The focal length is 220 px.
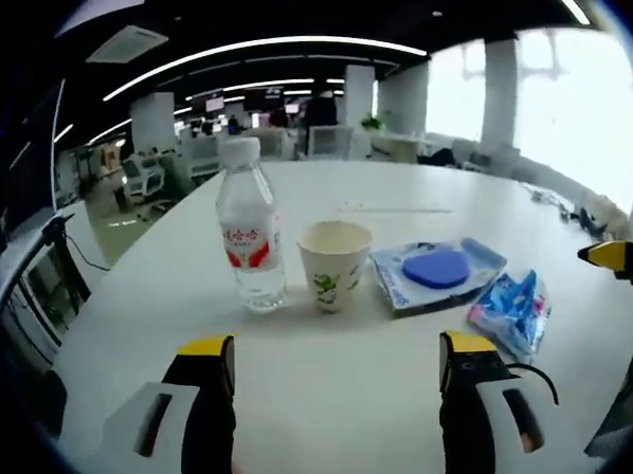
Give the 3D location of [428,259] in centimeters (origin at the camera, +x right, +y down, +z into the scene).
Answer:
(16.0, 3.2, 29.3)

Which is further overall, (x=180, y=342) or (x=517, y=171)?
(x=517, y=171)

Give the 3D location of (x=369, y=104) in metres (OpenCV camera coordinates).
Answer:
(1.285, -3.329, 4.798)

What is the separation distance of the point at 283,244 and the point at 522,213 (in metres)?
0.755

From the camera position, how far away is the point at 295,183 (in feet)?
2.208

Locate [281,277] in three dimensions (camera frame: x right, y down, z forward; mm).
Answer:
(-36, 41, 226)

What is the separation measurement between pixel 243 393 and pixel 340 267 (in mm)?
144

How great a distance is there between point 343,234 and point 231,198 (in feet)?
0.400

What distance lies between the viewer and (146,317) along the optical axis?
21.2 cm

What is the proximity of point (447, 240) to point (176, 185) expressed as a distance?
346.0 cm

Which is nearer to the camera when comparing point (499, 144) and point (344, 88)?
point (499, 144)

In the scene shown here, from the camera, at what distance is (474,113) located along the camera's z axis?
2330 millimetres

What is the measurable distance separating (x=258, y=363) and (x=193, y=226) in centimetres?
35.9

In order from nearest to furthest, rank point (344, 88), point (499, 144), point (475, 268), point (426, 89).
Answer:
point (475, 268) → point (499, 144) → point (426, 89) → point (344, 88)

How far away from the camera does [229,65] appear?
364.5cm

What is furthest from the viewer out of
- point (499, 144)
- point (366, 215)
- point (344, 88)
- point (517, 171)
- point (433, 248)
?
point (344, 88)

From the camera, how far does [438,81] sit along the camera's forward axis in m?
2.988

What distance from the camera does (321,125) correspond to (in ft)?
7.199

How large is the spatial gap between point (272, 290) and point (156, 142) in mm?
5043

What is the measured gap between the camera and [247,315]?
0.757 feet

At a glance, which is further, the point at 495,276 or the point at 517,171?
the point at 517,171

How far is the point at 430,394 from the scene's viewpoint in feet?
0.455

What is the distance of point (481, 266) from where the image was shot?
0.889ft
